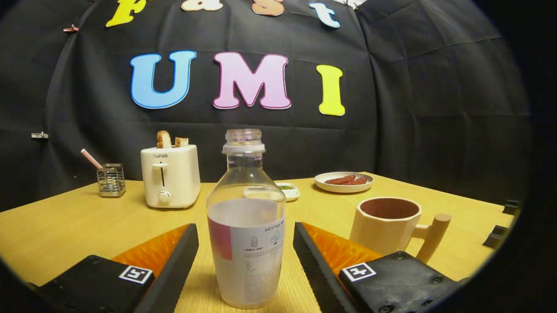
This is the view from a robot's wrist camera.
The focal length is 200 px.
Say whether the spot at pixel (248, 58) is located less than 30 cm from the camera that shot this. Write 1 for yes and 0 for no.
0
How far from the camera would you say the cup at (388, 228) is?
17.7 cm.
Is the plate at (343, 190) more remote from the camera than the bottle at (247, 222)? Write 1 for yes and 0 for no.
1
